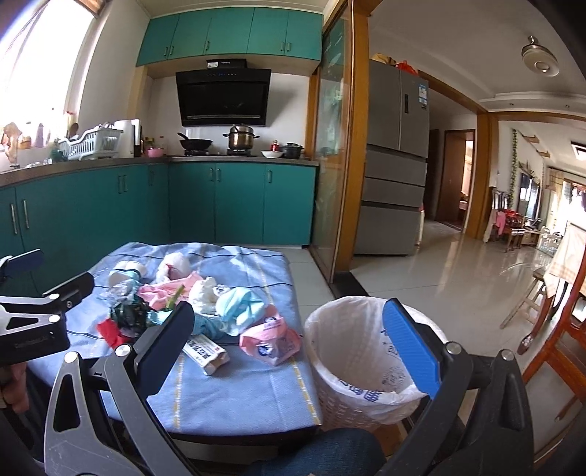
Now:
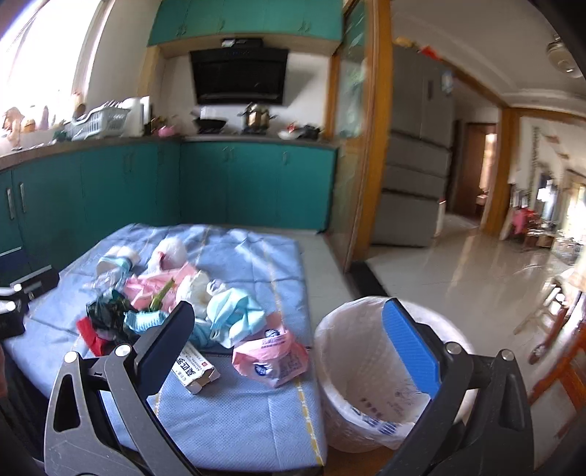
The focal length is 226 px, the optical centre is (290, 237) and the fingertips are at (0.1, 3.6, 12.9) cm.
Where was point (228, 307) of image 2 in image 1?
[235, 302]
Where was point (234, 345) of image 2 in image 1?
[241, 332]
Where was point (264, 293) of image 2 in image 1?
[260, 296]
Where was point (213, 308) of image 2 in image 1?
[222, 304]
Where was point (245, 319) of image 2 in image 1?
[248, 309]
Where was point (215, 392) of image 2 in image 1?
[227, 373]
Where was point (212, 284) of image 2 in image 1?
[218, 287]
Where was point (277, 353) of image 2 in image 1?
[276, 333]
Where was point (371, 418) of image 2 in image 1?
[357, 387]
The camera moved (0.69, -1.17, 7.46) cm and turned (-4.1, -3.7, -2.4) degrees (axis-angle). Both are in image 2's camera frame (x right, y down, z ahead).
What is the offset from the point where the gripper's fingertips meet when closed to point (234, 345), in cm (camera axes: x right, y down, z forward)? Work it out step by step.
In image 1: (241, 332)
Lens distortion: too large to triangulate
Estimated depth ~ 21.7 cm
Right of the camera ~ -6.0 cm
Down from the camera ~ 11.6 cm
From the fingertips = (right, down, depth) - fingertips = (-6.0, 11.6, 21.7) - (0.1, 3.6, 12.9) = (-6.1, 8.0, 8.8) cm
Between the fingers? no
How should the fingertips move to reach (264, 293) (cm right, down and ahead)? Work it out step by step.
In image 1: (260, 296)
Lens distortion: small
Corrected for the turn = (260, 296) rotated by (4.1, 3.7, 2.4) degrees = (273, 278)
Disparity in y = 278 - 293 = -15 px
Pixels from centre = 278 - 237 = 41 px
Depth = (focal length * move down - pixels from centre * move ahead) / disparity = (226 * (-1.17) - 41 * 7.46) / (-15) = (-264.42 - 305.86) / (-15) = -570.28 / (-15) = 38.0 cm
Right of the camera ~ -4.4 cm
Down from the camera ~ 9.7 cm
From the fingertips = (right, down, depth) - fingertips = (-4.4, 9.7, 38.0) - (0.1, 3.6, 12.9) = (-4.5, 6.1, 25.1) cm
Between the fingers? no
